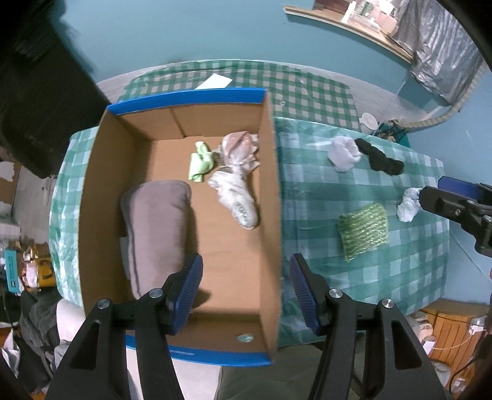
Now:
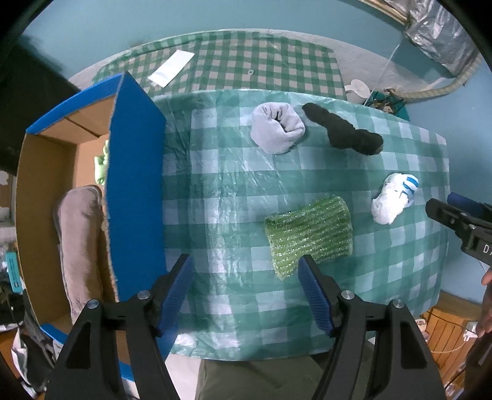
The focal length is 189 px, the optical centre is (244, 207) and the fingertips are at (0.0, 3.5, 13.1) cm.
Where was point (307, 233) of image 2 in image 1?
[363, 227]
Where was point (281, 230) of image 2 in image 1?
[349, 224]
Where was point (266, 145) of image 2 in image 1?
[341, 165]
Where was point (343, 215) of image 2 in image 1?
[383, 215]
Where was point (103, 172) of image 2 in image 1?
[203, 168]
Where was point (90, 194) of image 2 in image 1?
[180, 188]
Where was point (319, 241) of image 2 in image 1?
[370, 233]
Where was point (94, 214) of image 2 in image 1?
[185, 207]
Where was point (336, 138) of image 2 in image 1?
[375, 163]
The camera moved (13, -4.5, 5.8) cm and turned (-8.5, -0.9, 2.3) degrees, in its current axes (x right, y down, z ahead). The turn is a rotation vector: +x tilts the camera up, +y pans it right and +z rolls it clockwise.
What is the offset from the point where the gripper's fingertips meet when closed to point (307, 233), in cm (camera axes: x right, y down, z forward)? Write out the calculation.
Match in image 1: (363, 227)
Lens distortion: too large to triangulate
Depth by eye: about 20.8 cm
Right of the camera: about 7.2 cm
Down from the camera: about 3.0 cm
From the fingertips = (right, down, depth) - fingertips = (7.2, 3.0, 20.8) - (0.0, 3.5, 13.1) = (7.2, -0.5, 7.7) cm
Between the fingers? no
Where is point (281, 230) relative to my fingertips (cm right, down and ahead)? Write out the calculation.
Match in image 1: (349, 224)
Lens distortion: too large to triangulate
Depth by eye: about 21.0 cm
Right of the camera = (x - centre x) * depth / focal length = (281 - 244) * 21.0 / 189 = 4.1 cm
Down from the camera = (y - centre y) * depth / focal length = (230 - 207) * 21.0 / 189 = 2.6 cm
From the fingertips = (right, down, depth) - fingertips = (4.1, 2.6, 21.0) - (0.0, 3.5, 13.1) = (4.1, -0.9, 7.9) cm
Between the fingers? no
